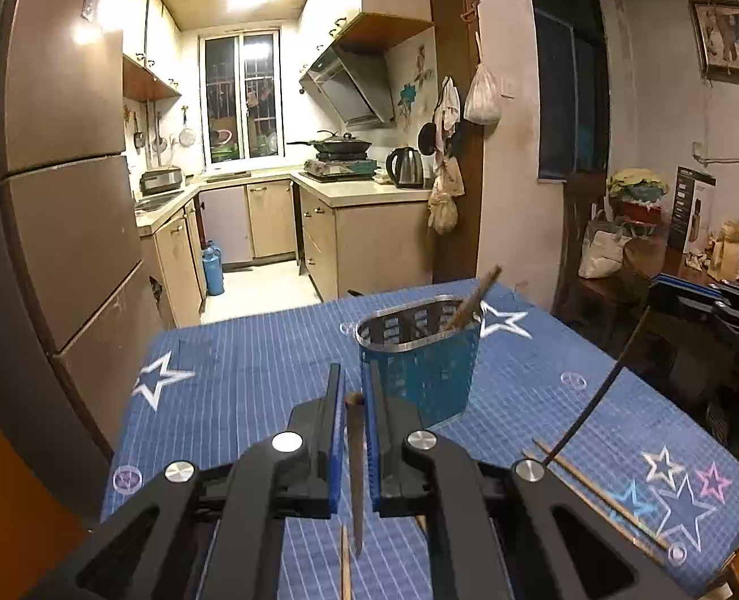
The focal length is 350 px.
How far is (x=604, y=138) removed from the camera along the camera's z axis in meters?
1.654

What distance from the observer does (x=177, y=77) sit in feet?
7.006

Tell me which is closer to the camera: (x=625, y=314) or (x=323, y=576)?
(x=323, y=576)

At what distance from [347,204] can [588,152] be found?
1500mm

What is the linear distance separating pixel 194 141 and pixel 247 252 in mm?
1188

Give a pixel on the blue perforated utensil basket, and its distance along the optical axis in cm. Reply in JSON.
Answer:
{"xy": [418, 355], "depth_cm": 33.7}

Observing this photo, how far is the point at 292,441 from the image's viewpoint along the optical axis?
0.255ft

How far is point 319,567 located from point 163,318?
4.877 ft

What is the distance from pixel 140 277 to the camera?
2.911ft

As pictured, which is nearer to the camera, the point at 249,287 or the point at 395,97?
the point at 395,97

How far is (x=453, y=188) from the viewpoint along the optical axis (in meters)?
1.396

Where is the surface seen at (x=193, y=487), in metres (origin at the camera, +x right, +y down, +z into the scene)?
(-0.038, 0.041, 0.060)

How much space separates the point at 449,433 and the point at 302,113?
10.633 ft

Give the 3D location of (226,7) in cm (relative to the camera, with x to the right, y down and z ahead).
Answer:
(-112.9, -237.1, 187.4)

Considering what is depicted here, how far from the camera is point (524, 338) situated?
0.569m

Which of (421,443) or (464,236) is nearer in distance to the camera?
(421,443)

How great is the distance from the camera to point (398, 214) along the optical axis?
1.587 metres

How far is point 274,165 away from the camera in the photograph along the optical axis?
10.041ft
